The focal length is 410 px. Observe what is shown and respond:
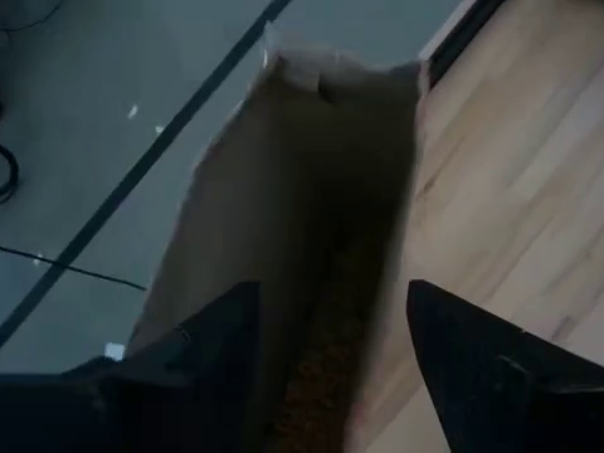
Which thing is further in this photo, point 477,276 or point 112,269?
point 112,269

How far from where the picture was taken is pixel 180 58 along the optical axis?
167.8cm

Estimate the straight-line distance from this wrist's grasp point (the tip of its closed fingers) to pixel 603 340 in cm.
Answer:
35.1

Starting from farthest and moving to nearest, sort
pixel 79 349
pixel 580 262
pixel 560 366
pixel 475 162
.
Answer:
1. pixel 79 349
2. pixel 475 162
3. pixel 580 262
4. pixel 560 366

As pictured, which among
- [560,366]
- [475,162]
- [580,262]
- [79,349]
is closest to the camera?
[560,366]

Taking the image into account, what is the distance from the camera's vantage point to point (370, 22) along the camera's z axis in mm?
1552

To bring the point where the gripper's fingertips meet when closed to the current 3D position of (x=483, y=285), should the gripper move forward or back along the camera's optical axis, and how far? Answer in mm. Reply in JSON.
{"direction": "forward", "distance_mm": 273}

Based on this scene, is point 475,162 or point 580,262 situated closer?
point 580,262

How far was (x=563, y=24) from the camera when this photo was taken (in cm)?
43.5

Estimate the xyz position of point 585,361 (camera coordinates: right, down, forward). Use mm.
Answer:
(45, 21, 63)

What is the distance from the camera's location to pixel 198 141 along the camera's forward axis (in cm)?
153.3

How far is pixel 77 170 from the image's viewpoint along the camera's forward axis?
1663mm

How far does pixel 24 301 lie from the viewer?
155.9 cm

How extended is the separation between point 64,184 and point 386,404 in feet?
5.543

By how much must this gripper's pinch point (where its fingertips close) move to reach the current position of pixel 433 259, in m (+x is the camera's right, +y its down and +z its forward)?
(0.119, 0.013, 0.292)

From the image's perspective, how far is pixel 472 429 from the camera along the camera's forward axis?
0.075 metres

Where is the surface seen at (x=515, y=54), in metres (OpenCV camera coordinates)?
(0.233, -0.188, 0.441)

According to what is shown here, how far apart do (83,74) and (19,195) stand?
0.592 m

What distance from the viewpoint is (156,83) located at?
1.672m

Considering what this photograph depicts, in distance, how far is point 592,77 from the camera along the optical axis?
41.0cm

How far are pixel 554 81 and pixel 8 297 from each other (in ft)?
6.171

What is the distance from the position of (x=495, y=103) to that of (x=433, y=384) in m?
0.415

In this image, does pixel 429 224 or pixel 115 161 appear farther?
pixel 115 161

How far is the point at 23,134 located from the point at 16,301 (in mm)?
750

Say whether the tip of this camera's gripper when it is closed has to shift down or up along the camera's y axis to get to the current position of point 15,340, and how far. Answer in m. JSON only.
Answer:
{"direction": "down", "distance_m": 0.408}

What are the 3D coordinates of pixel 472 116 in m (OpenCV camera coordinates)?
(0.182, -0.117, 0.431)

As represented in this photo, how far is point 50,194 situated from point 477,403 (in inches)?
75.56
